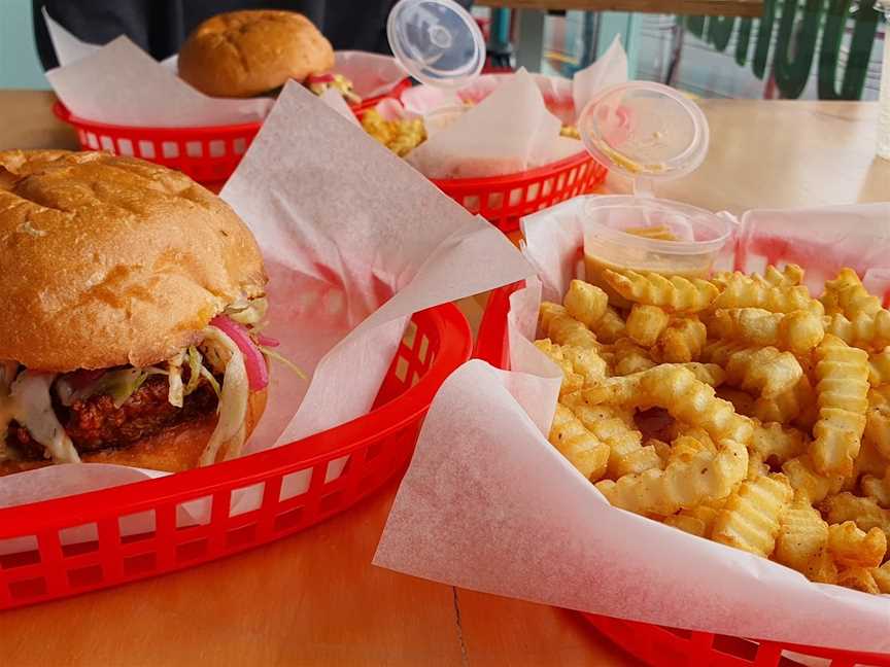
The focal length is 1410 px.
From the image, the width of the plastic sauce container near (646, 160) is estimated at 6.4 cm.
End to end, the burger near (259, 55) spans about 11.0 cm.
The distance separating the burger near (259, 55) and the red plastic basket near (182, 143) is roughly 12.9 cm.
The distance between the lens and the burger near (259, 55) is 100.0 cm.
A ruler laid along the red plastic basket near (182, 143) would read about 21.6 cm.
